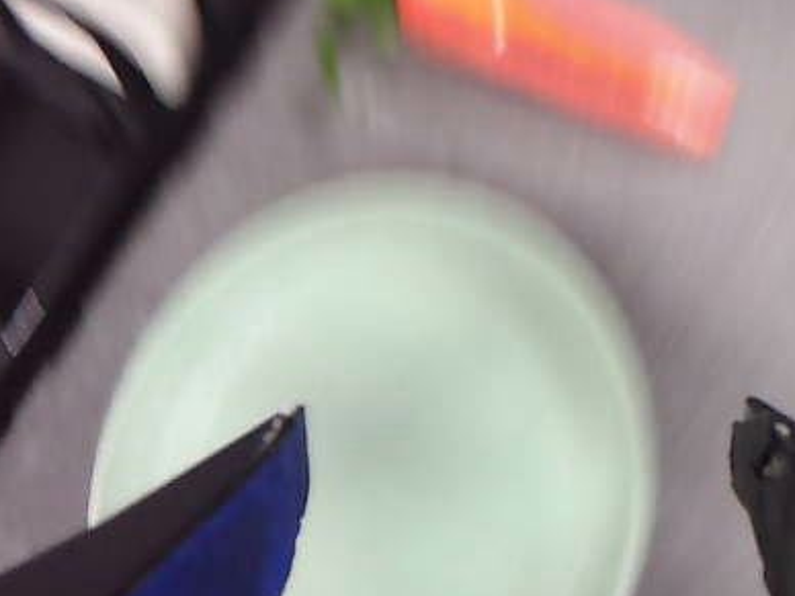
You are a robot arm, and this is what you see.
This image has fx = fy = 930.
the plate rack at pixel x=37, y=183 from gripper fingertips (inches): 14.0
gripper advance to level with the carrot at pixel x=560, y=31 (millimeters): 231
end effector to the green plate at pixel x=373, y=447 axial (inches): 7.0
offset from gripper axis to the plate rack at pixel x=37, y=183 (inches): 8.4 to the left, then 1.9 down
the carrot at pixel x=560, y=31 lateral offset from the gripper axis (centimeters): 1.3 to the right
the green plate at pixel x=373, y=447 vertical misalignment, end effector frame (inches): 4.6 down
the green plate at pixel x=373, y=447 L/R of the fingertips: left
